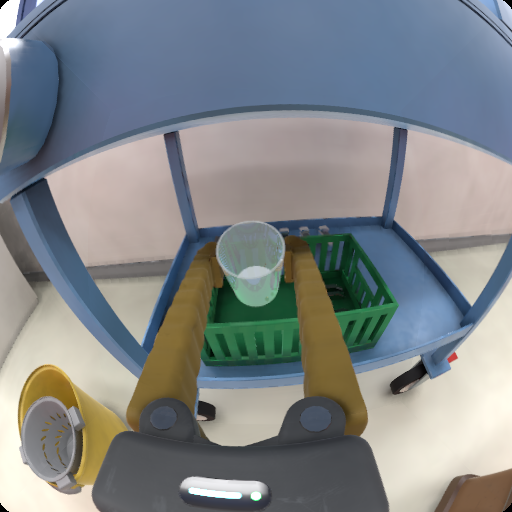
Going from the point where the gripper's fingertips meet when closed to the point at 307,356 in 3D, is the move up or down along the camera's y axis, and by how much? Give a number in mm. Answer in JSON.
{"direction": "down", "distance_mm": 39}

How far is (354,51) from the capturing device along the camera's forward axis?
0.202 feet

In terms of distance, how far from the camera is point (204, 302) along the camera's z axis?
150 mm

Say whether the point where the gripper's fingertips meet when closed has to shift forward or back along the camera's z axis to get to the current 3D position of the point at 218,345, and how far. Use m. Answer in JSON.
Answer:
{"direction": "forward", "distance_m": 0.052}

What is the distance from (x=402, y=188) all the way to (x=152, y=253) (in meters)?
1.26

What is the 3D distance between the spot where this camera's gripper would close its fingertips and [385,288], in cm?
21.0

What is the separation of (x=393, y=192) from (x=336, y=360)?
685mm

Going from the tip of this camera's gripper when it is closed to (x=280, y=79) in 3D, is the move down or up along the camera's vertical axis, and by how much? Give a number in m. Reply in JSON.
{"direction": "up", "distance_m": 0.082}

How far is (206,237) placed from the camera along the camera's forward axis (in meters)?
0.68

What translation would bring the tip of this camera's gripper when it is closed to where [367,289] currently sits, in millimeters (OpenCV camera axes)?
(201, 58, 109)

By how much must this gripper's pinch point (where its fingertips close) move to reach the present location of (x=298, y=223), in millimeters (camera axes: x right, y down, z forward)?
(137, -104, 427)

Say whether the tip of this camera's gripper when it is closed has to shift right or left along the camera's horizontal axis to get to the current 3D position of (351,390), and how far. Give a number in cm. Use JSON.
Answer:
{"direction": "right", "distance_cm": 3.5}

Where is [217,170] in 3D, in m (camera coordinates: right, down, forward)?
(-0.149, -0.331, 0.776)

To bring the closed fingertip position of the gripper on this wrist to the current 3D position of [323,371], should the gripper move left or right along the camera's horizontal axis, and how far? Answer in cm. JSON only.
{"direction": "right", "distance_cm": 2.8}

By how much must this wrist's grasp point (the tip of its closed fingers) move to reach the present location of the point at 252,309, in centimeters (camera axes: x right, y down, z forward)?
(-0.4, 10.6, 18.9)

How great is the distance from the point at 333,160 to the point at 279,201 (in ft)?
0.93

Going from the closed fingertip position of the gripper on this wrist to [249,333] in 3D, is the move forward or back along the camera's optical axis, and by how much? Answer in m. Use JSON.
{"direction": "forward", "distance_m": 0.034}

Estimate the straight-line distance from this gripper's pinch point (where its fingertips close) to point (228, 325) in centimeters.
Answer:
9.4

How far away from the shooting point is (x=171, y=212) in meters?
0.87

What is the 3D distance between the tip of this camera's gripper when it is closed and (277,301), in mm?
226
